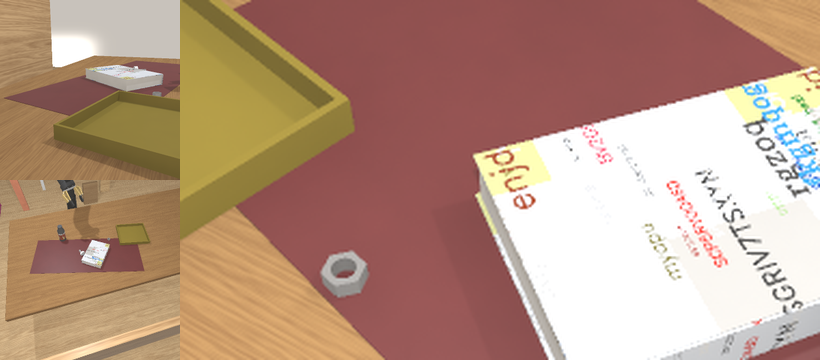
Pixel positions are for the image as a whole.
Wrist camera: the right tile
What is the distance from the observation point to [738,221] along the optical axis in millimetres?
389

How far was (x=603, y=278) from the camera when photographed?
1.218 feet

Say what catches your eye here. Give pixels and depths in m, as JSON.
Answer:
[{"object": "nut", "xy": [344, 283], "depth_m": 0.395}, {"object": "book", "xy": [706, 233], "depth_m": 0.385}]

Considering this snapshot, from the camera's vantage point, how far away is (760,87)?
0.444m

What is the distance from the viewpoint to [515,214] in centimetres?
39.4

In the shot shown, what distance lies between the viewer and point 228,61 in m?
0.494

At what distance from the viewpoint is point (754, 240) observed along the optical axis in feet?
1.255

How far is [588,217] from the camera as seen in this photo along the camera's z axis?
39.2 centimetres

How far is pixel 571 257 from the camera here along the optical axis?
379 mm
